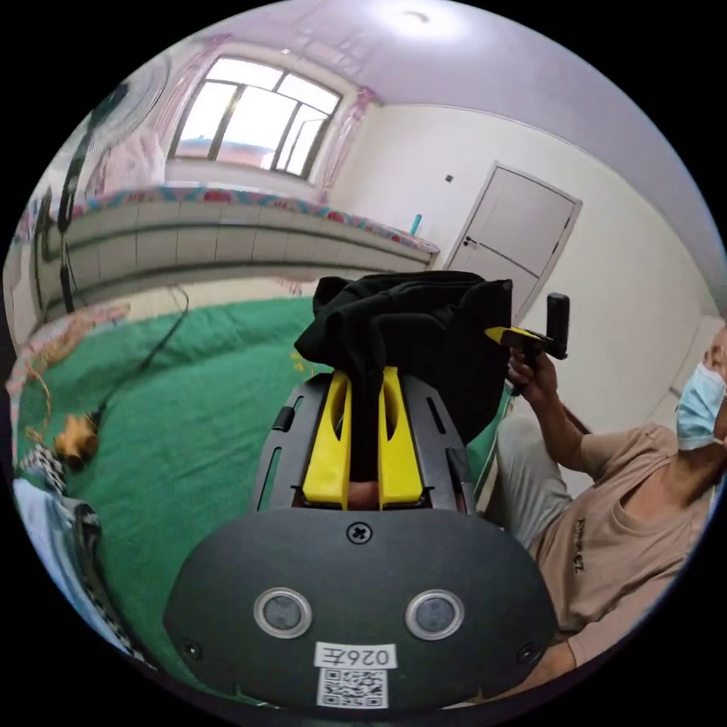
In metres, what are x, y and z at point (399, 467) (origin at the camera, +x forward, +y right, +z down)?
(0.070, 0.012, 0.034)

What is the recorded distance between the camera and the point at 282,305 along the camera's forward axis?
64.1 centimetres

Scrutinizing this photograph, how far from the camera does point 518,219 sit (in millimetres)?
1774

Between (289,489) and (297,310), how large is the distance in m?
0.669

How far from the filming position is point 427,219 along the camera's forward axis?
96.36 inches

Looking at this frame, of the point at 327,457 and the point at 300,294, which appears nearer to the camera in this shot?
the point at 327,457

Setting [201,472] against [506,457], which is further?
[506,457]

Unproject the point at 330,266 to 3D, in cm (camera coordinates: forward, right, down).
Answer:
(163.4, -29.9, -87.0)

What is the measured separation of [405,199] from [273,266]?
8.153 ft

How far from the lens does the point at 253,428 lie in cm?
32.8

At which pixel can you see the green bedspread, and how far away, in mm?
[189,424], 280 mm

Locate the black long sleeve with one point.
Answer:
(413, 333)

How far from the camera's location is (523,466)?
419 millimetres

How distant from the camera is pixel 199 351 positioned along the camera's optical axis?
40.2cm

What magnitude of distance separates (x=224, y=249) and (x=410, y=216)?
2.642 metres

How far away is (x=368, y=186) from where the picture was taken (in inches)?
107.16

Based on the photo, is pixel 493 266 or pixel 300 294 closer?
pixel 300 294

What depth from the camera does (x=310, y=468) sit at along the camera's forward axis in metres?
0.070

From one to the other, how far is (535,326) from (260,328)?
2825 millimetres
